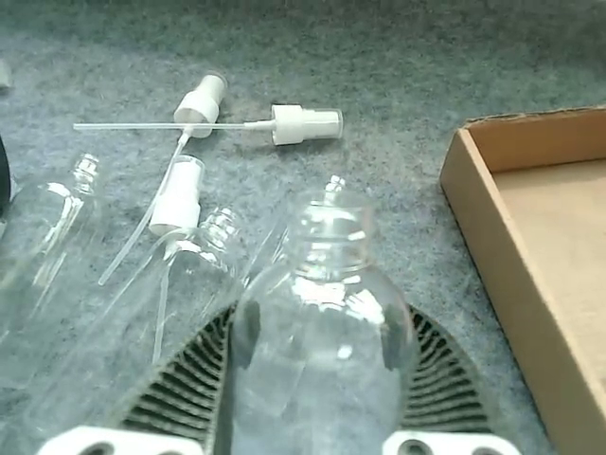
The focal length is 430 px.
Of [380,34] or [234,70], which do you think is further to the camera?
[380,34]

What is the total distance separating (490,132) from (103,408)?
0.732ft

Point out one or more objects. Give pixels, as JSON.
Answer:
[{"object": "clear bottle", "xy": [321, 275]}]

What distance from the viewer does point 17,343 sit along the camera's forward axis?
0.629ft

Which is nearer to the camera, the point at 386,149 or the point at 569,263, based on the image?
the point at 569,263

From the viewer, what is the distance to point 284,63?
0.988 ft

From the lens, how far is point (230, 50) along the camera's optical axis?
1.007 ft

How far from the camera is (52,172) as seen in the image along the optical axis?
9.63 inches

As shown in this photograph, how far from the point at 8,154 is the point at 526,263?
0.924ft

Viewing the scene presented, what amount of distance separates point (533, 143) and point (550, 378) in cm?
12.9

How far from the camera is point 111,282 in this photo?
20.9cm

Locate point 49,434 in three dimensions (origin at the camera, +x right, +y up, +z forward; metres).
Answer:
(-0.107, -0.084, 0.173)

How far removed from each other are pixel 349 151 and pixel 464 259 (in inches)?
3.64

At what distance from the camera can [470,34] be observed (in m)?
0.324

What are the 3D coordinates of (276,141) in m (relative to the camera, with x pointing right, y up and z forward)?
(-0.022, 0.051, 0.251)

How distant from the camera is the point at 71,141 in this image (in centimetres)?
25.7

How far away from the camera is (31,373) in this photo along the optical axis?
0.185m
